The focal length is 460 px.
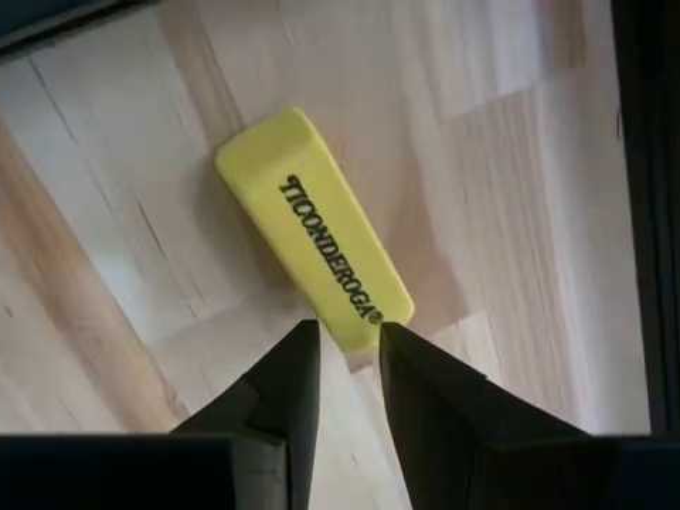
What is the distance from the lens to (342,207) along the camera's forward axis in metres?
0.099

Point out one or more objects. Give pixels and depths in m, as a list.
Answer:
- yellow eraser [315,231]: 0.099 m
- wooden table [20,284]: 0.099 m

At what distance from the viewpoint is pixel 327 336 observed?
129 millimetres

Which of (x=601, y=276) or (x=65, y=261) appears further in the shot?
(x=601, y=276)

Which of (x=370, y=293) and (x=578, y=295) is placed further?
(x=578, y=295)

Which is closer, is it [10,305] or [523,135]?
[10,305]

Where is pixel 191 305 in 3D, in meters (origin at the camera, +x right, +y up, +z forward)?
(-0.038, -0.013, 0.114)

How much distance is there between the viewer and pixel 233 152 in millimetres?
96

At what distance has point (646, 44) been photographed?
0.124m

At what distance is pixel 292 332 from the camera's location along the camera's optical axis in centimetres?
9.8

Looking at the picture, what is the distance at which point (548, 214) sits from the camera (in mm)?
141

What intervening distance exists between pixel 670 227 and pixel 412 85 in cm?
9.3

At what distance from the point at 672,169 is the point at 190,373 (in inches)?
5.66

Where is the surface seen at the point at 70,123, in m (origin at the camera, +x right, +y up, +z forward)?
(-0.058, 0.028, 0.094)

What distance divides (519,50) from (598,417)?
136 millimetres

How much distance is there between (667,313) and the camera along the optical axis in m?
0.159

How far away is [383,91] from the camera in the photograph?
4.47 inches
